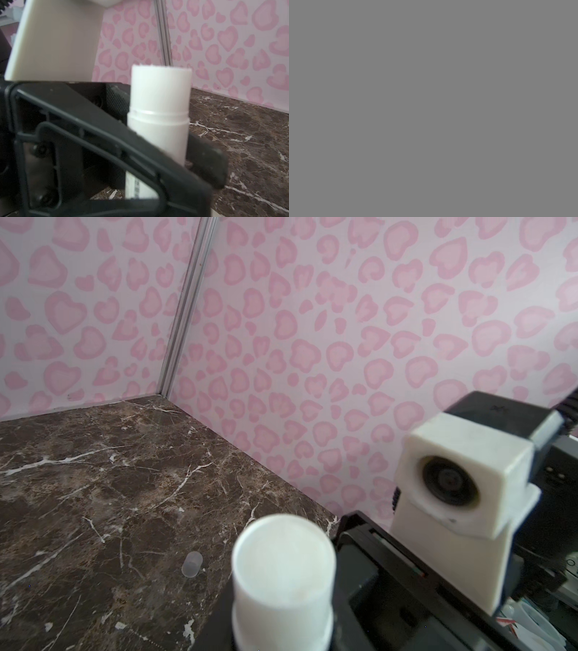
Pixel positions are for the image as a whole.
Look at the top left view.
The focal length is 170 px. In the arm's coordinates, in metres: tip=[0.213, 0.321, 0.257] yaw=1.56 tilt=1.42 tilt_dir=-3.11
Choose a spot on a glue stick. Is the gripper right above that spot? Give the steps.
Glue stick: pixel (160, 97)
Spot straight below the gripper: (145, 215)
Gap right in the image ≈ 0.020 m
Gap up in the image ≈ 0.003 m
Image right, in the arm's axes = (cos(yaw), sin(yaw)) = (cos(1.56), sin(1.56)) = (0.011, 1.000)
Image up, in the arm's axes = (-sin(yaw), cos(yaw)) = (-1.000, 0.011)
Move = gap right · image right + gap up · image up = 0.020 · (0.011, 1.000) + 0.003 · (-1.000, 0.011) = (-0.003, 0.020) m
Target = tip + move = (0.213, 0.321) + (-0.003, 0.020) = (0.210, 0.341) m
Length of the move = √((-0.003)² + 0.020²) = 0.02022 m
Lined up (within 0.02 m)? 0.02022 ≥ 0.02, so no
